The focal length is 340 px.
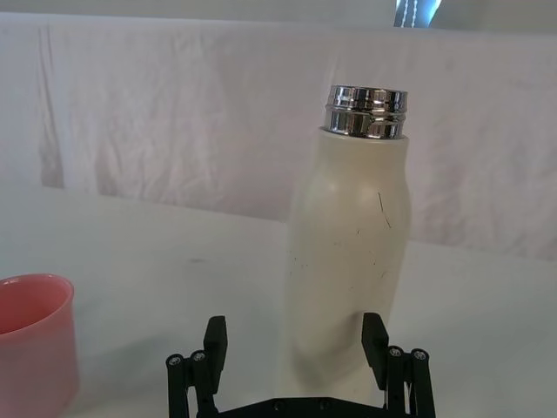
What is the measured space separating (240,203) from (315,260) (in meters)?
0.48

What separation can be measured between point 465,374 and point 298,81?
463 millimetres

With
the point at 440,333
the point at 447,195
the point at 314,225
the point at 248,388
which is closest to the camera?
the point at 314,225

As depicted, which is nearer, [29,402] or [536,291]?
[29,402]

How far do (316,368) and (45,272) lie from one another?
1.135ft

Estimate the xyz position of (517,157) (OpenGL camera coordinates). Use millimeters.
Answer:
(383, 86, -541)

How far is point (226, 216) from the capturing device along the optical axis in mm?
579

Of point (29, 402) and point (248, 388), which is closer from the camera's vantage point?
point (29, 402)

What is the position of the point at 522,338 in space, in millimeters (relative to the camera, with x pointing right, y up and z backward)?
(254, -132, -352)

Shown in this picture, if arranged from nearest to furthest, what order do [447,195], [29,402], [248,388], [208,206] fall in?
[29,402], [248,388], [447,195], [208,206]

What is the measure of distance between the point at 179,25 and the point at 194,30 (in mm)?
28

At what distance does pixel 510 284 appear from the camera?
44.7cm

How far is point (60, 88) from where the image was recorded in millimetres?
663

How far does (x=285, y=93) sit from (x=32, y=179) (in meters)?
0.60

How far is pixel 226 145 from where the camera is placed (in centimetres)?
63.0

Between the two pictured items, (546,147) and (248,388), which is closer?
(248,388)

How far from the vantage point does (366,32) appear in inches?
20.43

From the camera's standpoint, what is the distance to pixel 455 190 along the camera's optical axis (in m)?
0.58

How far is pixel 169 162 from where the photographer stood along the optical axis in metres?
0.67

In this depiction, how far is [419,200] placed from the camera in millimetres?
594

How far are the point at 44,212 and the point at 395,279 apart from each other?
0.56 m

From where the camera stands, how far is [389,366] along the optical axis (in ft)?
0.47

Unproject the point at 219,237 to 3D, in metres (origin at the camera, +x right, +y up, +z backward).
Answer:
(-0.085, -0.038, -0.509)
